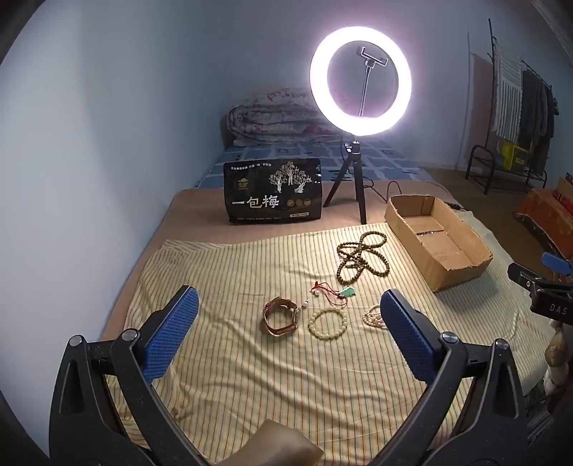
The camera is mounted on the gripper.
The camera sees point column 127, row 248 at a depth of 40.9 cm.
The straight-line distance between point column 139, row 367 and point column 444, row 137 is 238.3 cm.
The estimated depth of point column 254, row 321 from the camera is 32.5 cm.
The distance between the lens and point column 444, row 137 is 160.6 cm.
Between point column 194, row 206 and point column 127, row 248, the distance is 25.7 cm.
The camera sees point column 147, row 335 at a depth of 6.4 cm.
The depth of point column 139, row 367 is 4.8 cm.
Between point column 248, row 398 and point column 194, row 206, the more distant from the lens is point column 194, row 206.
